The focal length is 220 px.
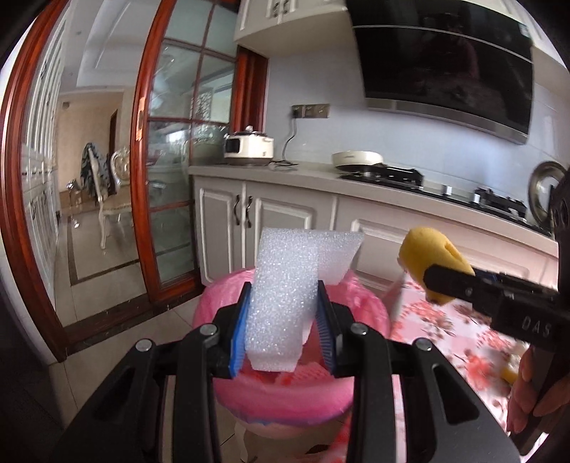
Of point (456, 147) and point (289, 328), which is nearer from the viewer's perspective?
point (289, 328)

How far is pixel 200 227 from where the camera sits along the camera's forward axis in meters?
1.12

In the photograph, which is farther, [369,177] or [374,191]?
[369,177]

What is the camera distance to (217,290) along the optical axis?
0.970 feet

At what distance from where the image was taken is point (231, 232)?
966 millimetres

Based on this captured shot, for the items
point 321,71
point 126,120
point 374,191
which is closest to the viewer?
point 374,191

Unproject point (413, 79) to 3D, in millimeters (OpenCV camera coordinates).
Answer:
(581, -694, 674)

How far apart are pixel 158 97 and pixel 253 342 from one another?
128.0 cm

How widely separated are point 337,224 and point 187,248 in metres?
1.04

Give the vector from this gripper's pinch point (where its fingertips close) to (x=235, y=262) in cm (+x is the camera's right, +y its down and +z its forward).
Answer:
(-22.9, 9.6, 87.8)

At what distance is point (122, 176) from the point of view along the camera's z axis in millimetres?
2499

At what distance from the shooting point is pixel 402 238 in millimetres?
562

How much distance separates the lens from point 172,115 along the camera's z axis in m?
0.98

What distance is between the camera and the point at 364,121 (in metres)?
1.02

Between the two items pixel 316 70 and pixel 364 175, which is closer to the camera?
pixel 364 175

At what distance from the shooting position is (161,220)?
3.681ft

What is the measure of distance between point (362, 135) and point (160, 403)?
1255 mm

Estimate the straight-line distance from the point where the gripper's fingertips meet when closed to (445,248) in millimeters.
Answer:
136

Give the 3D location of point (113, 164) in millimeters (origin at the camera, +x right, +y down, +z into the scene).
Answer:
(-2417, -986, 2298)

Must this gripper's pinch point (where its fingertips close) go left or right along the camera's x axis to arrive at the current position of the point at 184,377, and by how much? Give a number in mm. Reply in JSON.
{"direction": "left", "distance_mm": 31}

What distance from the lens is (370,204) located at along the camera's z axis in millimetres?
589

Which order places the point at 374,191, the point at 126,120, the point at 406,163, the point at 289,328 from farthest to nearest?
the point at 126,120
the point at 406,163
the point at 374,191
the point at 289,328

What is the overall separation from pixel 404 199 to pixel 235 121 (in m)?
1.22

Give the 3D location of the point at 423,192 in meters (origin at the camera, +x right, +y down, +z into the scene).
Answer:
(0.416, -0.124, 0.554)

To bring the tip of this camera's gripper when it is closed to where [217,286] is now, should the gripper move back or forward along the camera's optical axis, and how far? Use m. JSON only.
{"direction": "forward", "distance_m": 0.167}

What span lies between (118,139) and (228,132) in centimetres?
383.6

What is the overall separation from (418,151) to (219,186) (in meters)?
0.99
